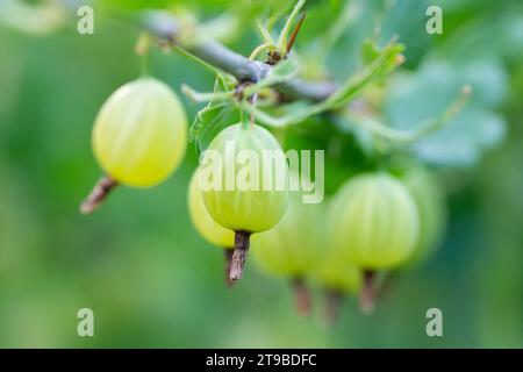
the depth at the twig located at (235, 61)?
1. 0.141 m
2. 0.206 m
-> 2
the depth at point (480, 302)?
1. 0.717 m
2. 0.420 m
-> 2
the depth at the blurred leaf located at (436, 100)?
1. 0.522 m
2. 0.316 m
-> 2
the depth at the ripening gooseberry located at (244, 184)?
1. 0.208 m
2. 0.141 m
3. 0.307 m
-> 1
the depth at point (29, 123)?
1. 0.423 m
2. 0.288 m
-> 1
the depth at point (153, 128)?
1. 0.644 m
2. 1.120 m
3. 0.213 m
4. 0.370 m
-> 3
